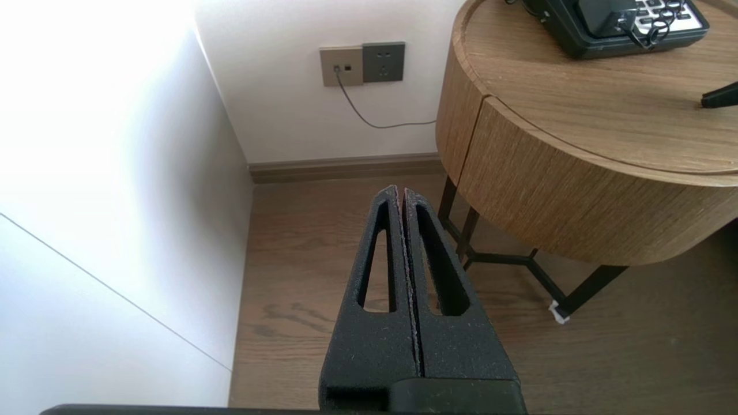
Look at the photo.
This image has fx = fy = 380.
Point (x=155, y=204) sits 21 inches from the camera.
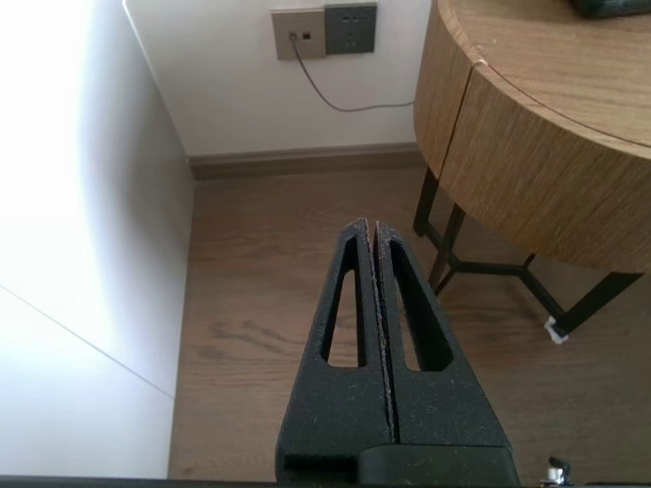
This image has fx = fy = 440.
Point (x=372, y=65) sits 32 inches from the camera.
